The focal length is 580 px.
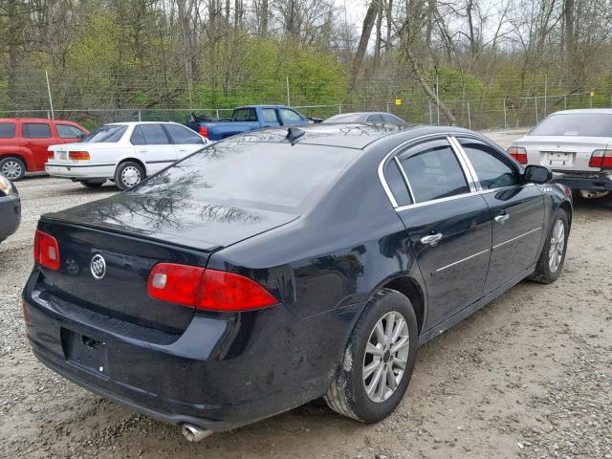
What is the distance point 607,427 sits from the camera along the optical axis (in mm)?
3053

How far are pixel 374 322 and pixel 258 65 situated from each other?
26.0 meters

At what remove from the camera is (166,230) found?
8.88ft

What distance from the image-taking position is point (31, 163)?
46.5ft

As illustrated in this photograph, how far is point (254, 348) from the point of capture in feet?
8.01

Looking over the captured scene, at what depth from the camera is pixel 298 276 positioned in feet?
8.52

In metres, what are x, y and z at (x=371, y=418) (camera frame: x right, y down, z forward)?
(0.34, 0.99, 3.03)

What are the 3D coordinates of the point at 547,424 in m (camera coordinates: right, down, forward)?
(1.29, 1.04, 3.09)

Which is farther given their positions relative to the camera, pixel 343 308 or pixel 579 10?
pixel 579 10

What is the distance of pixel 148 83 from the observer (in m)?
23.2

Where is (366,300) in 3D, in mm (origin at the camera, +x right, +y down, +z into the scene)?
(303, 355, 2895)

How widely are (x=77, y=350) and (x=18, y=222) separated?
389 cm

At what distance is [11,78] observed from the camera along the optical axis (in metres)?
19.3

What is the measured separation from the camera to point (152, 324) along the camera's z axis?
2562 millimetres

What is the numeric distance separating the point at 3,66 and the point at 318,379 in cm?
2250

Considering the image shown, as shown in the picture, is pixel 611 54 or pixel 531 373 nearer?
pixel 531 373

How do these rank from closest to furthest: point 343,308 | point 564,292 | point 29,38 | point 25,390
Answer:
point 343,308, point 25,390, point 564,292, point 29,38

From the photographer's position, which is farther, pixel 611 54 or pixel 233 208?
pixel 611 54

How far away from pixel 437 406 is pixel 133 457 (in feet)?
5.42

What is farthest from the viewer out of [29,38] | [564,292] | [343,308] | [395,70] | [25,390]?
[395,70]

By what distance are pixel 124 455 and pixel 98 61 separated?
22020 mm

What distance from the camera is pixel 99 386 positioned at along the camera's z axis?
2684 mm

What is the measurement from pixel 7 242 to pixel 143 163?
4815 millimetres
